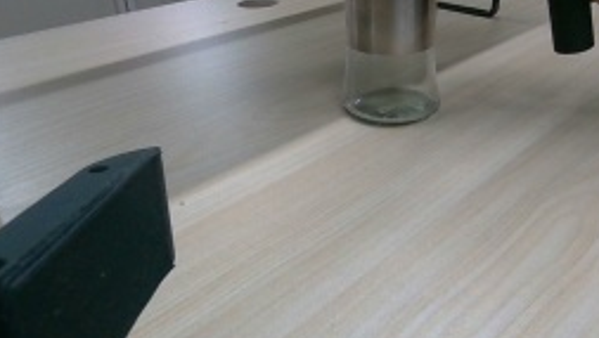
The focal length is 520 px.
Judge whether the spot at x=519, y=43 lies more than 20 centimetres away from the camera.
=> Yes
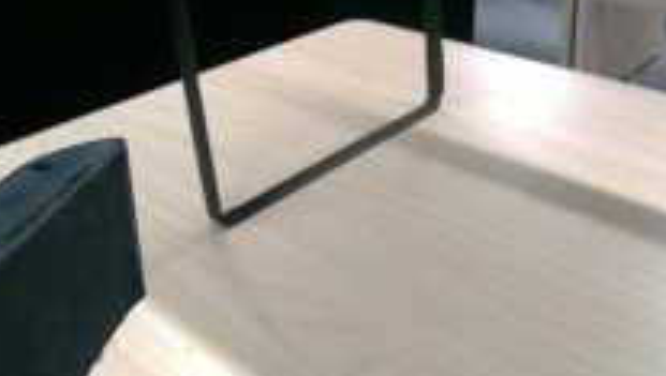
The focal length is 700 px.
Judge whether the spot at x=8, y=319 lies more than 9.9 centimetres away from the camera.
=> No
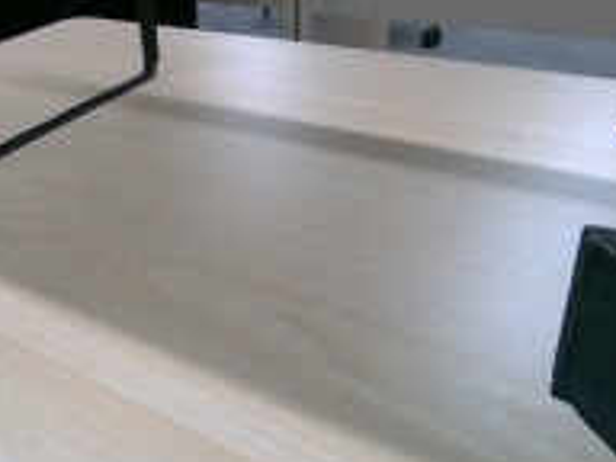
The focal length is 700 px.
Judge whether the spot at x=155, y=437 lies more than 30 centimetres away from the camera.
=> No
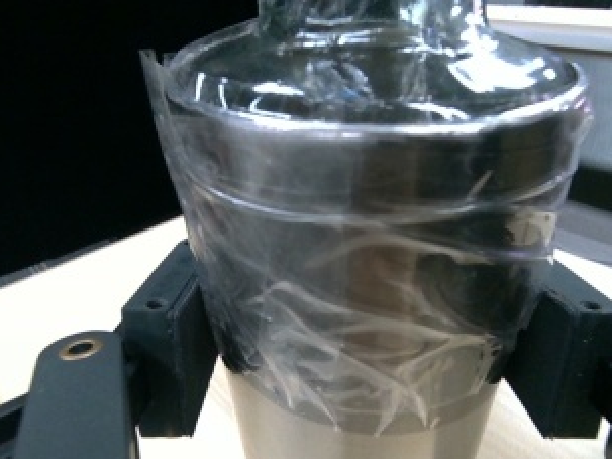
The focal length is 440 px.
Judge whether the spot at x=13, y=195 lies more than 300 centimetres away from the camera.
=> No
